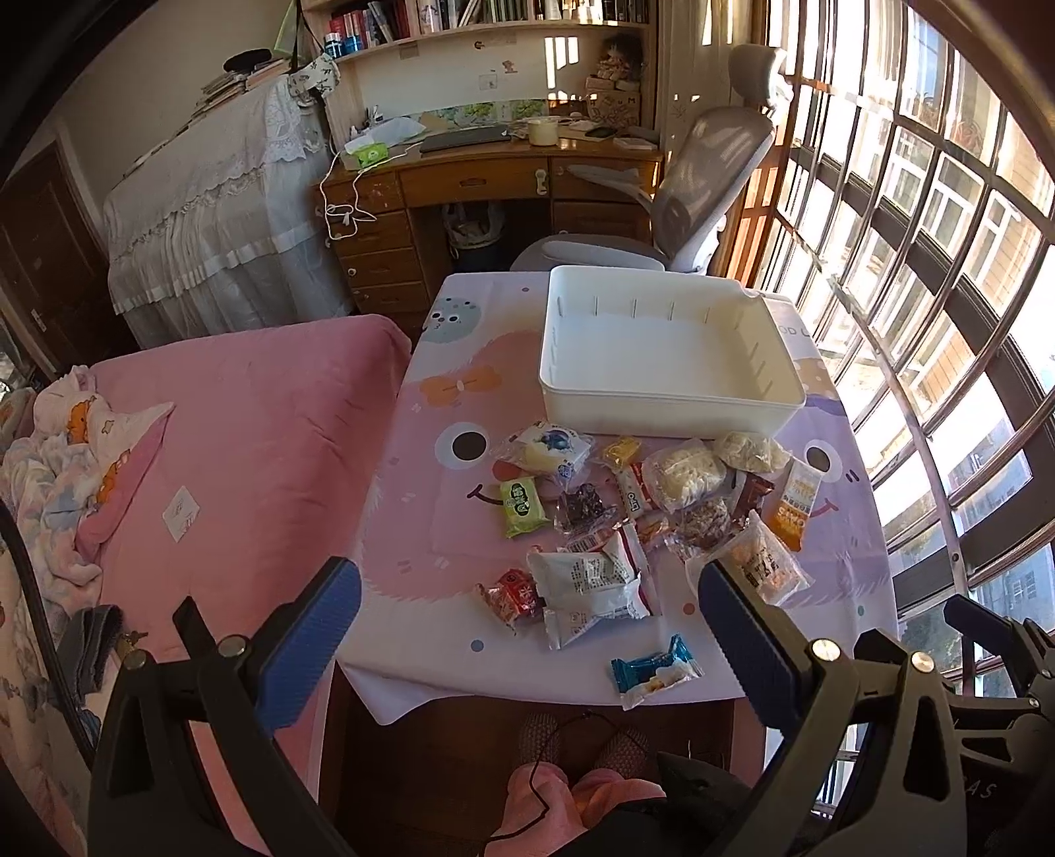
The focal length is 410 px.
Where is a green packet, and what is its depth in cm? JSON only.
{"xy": [521, 504], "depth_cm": 42.2}
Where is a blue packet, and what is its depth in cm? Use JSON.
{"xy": [643, 676], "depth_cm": 31.3}
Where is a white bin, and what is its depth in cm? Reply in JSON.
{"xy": [643, 352], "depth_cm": 55.1}
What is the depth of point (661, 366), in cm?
53.5
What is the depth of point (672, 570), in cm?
38.3
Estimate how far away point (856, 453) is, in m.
0.432
